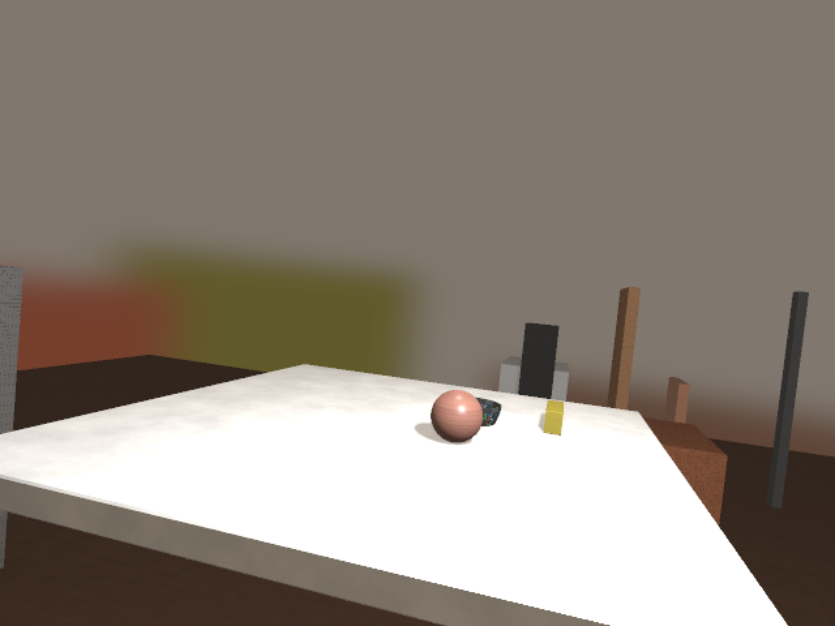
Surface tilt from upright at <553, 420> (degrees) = 0
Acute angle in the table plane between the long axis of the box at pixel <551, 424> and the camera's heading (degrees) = 15
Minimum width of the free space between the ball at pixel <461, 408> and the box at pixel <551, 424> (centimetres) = 13.2
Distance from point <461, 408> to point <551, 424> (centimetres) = 19.0
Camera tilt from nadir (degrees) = 88
